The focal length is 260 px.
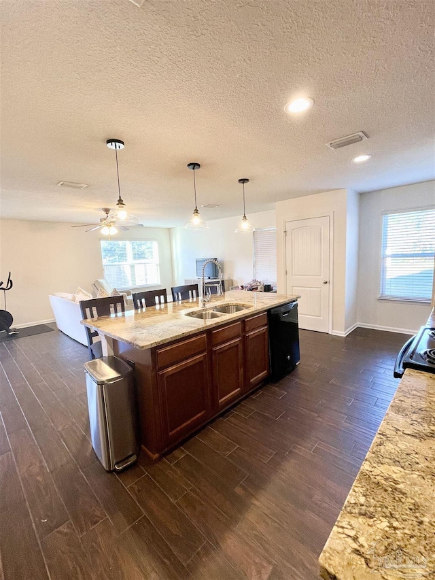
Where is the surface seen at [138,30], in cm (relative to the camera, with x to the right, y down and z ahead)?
(-36, -118, 117)

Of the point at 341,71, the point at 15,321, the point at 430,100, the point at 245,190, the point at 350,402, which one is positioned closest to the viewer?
the point at 341,71

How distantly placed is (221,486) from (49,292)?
6420 mm

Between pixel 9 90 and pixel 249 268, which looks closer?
pixel 9 90

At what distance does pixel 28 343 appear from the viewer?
473 centimetres

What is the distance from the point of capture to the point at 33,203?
14.1 feet

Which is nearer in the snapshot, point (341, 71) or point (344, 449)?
point (341, 71)

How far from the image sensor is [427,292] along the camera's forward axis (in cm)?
413

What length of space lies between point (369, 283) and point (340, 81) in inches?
154

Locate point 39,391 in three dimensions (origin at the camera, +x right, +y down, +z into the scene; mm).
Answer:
(-2038, 1169, 2936)

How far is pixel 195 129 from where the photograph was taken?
6.81 feet

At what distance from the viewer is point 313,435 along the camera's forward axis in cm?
207

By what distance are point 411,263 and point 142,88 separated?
4.59 metres

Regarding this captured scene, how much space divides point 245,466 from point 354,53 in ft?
8.46

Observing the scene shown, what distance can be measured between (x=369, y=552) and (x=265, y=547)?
3.79ft

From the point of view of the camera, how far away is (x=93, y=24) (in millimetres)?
1128

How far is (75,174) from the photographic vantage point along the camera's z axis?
3025mm

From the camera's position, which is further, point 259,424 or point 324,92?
point 259,424

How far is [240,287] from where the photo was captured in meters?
6.43

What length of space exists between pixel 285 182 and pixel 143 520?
12.7ft

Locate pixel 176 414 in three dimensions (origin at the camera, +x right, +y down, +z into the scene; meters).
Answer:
(-0.32, 0.95, 1.96)

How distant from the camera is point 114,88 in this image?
1.54 m

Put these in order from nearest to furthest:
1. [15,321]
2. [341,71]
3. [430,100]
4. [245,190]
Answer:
1. [341,71]
2. [430,100]
3. [245,190]
4. [15,321]
